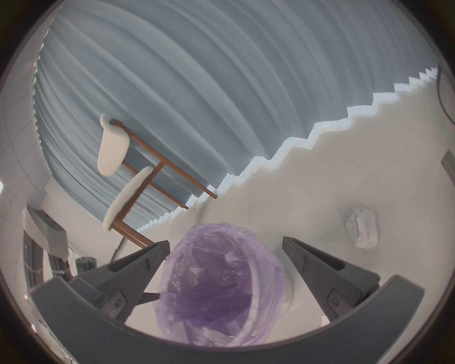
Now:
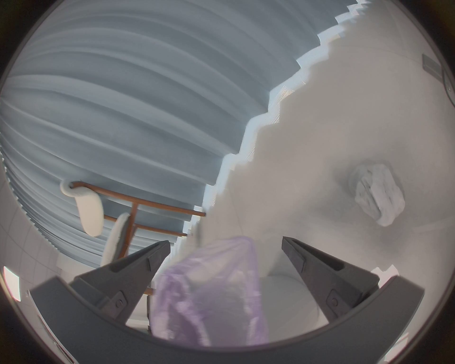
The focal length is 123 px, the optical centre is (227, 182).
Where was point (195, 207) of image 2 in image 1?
[210, 186]
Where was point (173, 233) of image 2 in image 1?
[176, 201]
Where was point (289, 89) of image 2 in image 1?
[331, 128]
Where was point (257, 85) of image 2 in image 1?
[308, 113]
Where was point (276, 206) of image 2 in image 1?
[286, 211]
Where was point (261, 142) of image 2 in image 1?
[291, 159]
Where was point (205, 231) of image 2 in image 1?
[208, 212]
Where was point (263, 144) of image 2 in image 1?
[293, 162]
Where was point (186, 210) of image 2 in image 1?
[202, 186]
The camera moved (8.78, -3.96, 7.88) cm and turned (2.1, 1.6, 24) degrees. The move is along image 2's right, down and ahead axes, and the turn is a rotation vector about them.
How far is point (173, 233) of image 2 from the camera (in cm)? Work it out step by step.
Match in image 1: (176, 201)
Lens distortion: too large to triangulate
Estimated depth ≈ 85.6 cm
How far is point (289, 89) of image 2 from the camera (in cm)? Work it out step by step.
Match in image 1: (331, 128)
Lens distortion: too large to triangulate
Estimated depth ≈ 40.6 cm
